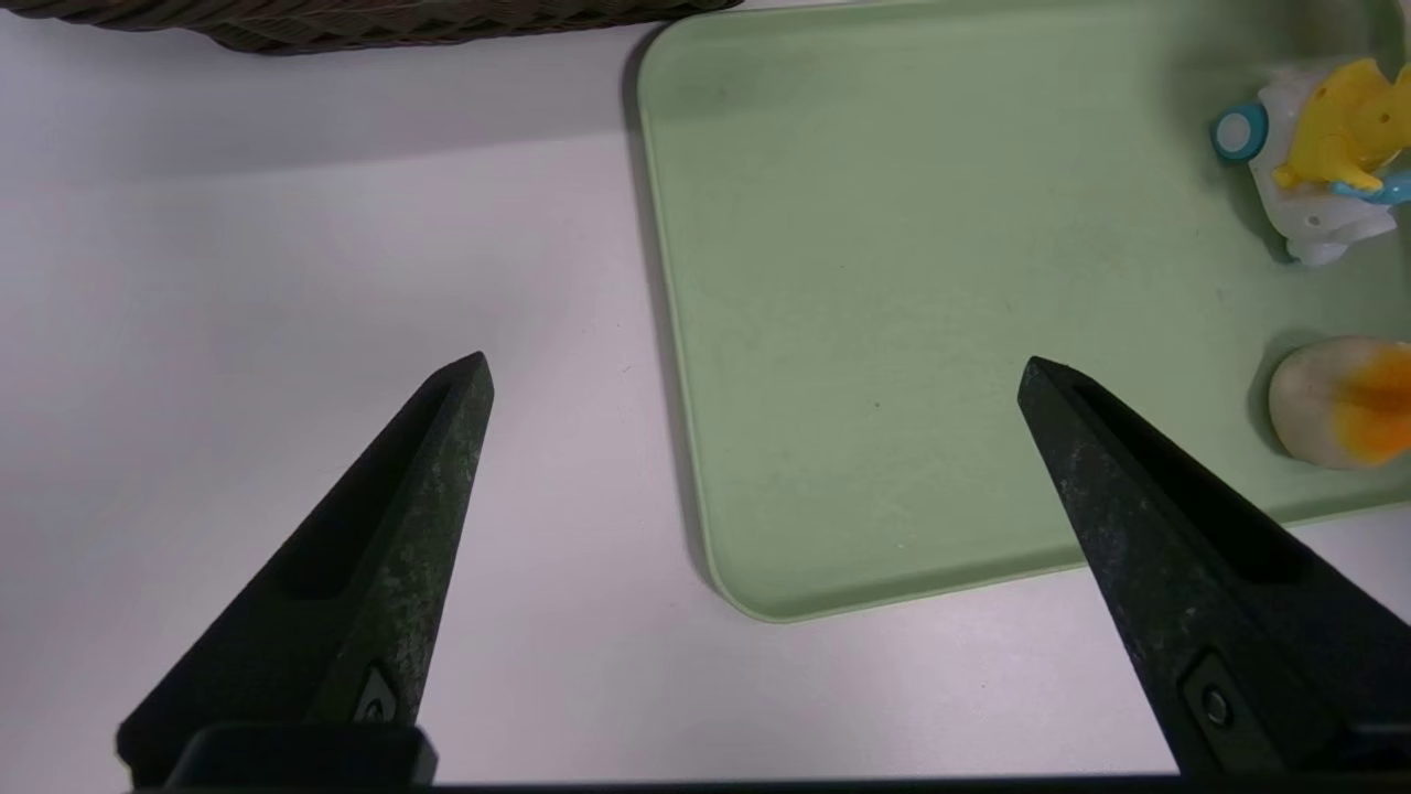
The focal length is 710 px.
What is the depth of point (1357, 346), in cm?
32.1
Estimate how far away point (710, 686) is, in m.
0.315
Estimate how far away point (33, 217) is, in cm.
29.6
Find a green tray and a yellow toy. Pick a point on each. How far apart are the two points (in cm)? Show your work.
Green tray: pixel (952, 207), depth ≈ 33.6 cm
Yellow toy: pixel (1354, 119), depth ≈ 29.6 cm
Gap across the image ≈ 15.8 cm
Depth gap = 33.6 - 29.6 = 4.0 cm
Distance = √(gap across the image² + depth gap²) = √(15.8² + 4.0²) = 16.3 cm
